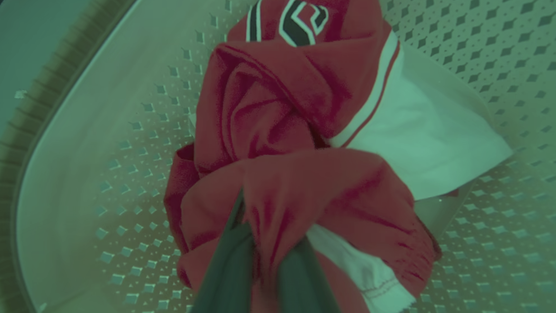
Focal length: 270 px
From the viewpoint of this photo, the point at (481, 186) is 7.1 inches away.
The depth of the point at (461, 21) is 6.2 inches.
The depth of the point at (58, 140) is 4.9 inches.
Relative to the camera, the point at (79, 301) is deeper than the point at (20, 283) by 0.8 inches.
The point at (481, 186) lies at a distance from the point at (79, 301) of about 9.7 inches.
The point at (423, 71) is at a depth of 7.7 inches.
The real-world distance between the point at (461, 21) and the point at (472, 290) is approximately 5.9 inches.
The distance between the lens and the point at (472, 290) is 5.6 inches.
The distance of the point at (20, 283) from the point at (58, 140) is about 2.6 inches.
